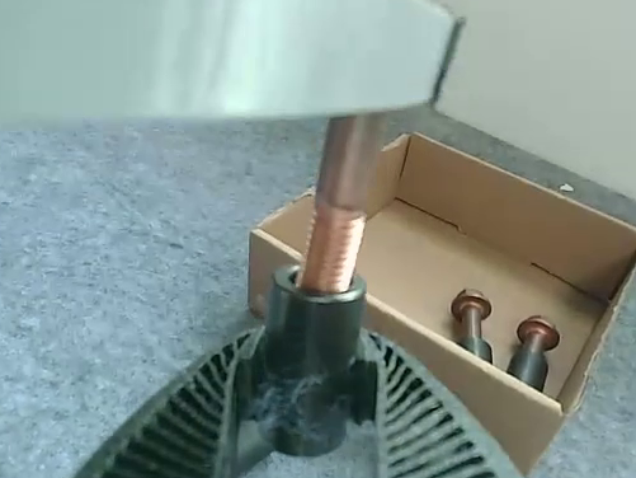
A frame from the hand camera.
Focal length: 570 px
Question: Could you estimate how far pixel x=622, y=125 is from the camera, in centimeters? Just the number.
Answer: 42.4

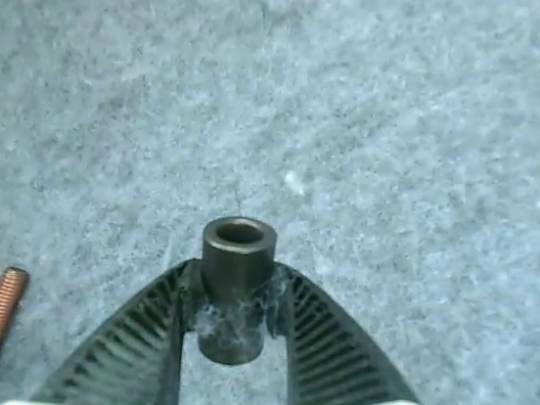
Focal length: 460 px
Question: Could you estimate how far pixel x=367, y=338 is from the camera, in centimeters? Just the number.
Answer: 9.7

